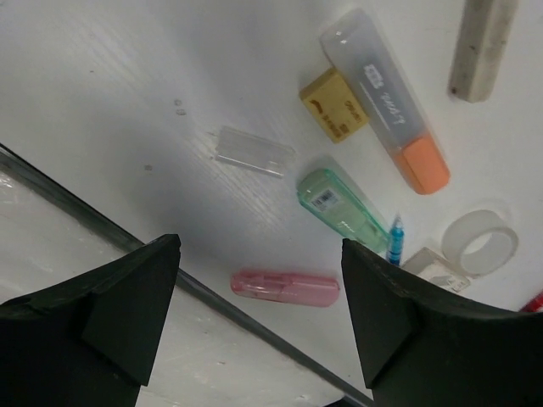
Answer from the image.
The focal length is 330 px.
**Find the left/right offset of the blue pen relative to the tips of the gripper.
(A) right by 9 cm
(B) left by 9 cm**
A

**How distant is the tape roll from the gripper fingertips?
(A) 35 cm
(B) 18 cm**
B

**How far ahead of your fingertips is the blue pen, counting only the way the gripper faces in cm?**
6 cm

